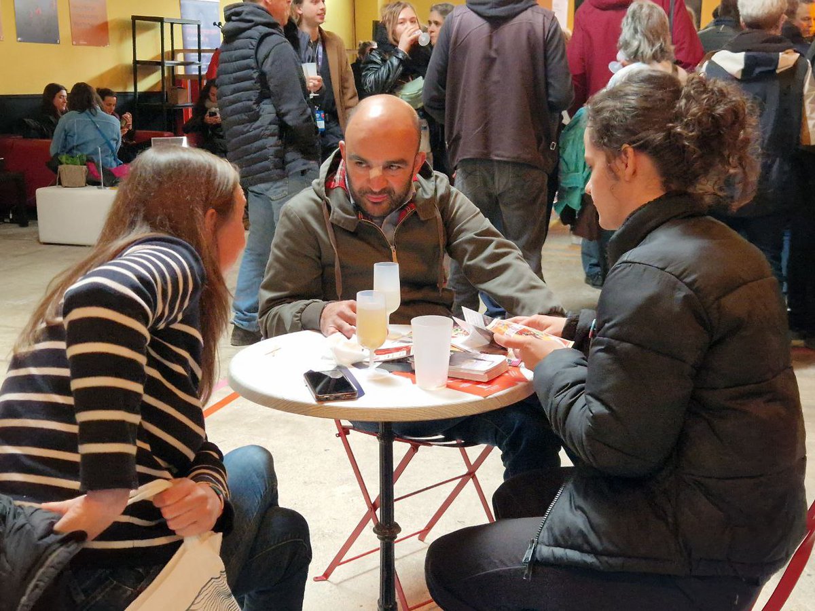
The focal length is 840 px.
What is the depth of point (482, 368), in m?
1.771
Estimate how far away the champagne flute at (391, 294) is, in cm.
203.5
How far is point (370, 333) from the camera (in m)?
1.789
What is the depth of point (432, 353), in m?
1.671
